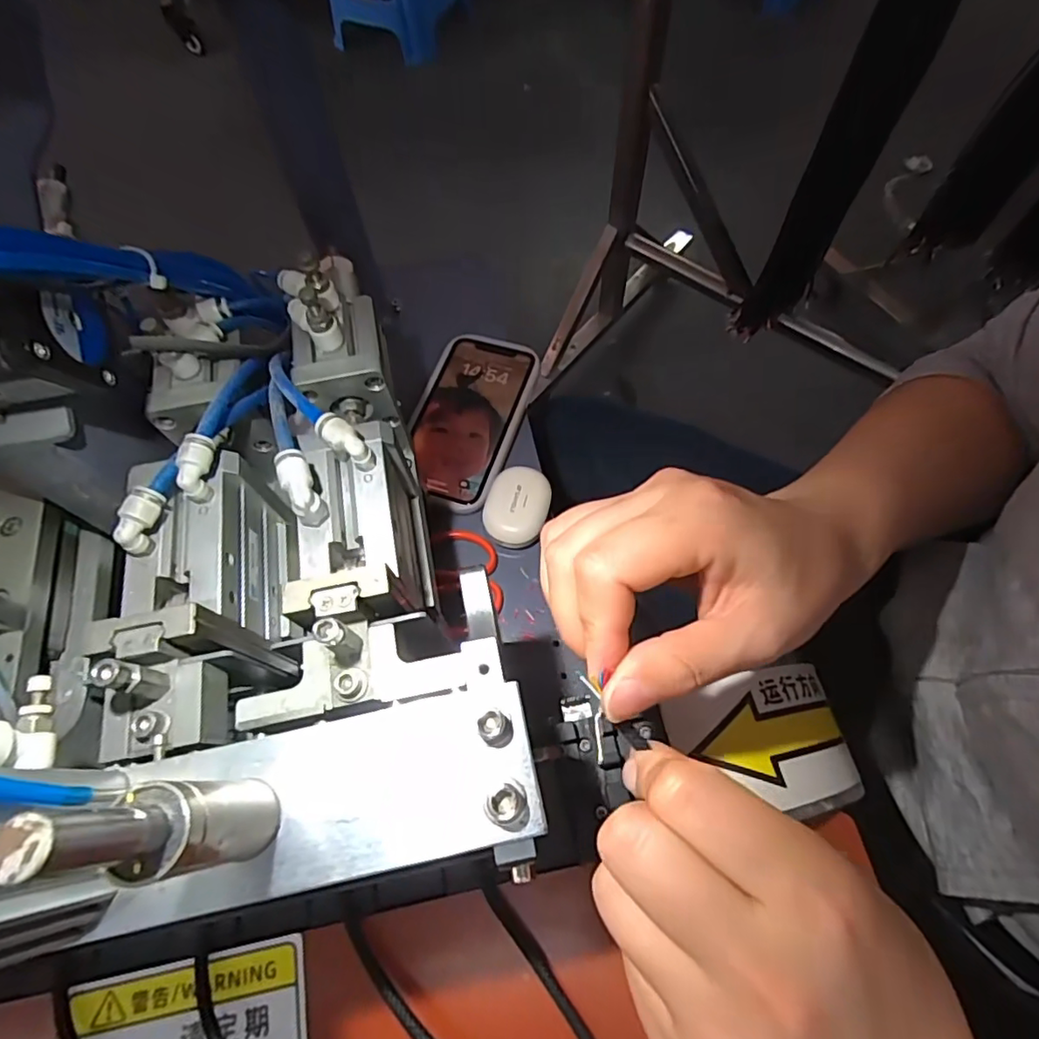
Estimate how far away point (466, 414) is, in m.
0.44
